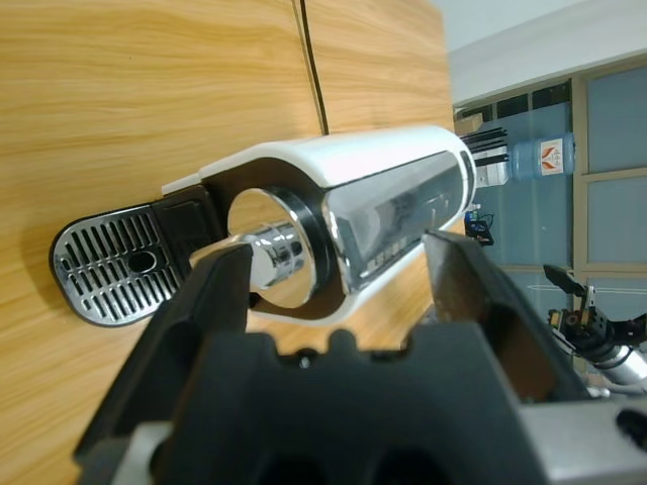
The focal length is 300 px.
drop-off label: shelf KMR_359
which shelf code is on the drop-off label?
KMR_359
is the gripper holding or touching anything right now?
its jaws are open around the front of a white machine, but it's not clear if they're touching it.
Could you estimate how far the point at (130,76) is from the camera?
Approx. 251 mm.
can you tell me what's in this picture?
a dark gripper reaches toward a white and black machine with a shiny metal front and a slotted drip tray, on a wood-grain table, with a water bottle and another robot arm in the background.
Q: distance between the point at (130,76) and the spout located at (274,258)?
Approx. 238 mm.
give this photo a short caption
white machine on a wooden surface
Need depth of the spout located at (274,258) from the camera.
Approx. 141 mm.
